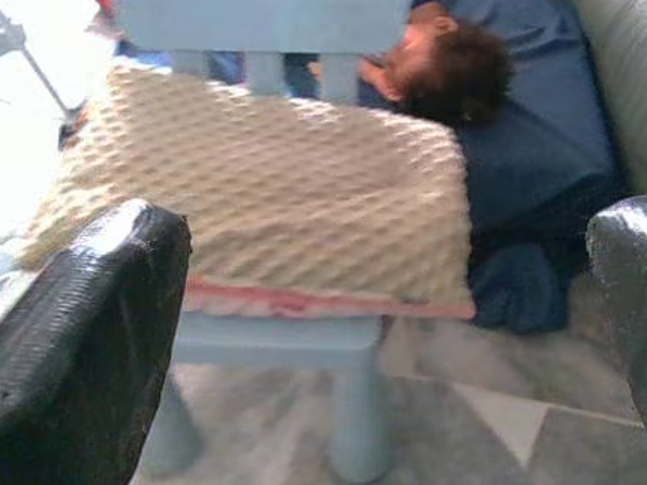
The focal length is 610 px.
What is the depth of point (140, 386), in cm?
8.1
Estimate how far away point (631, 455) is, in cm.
80.2
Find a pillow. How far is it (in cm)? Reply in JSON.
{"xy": [324, 207], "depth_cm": 58.0}
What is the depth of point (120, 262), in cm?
7.5
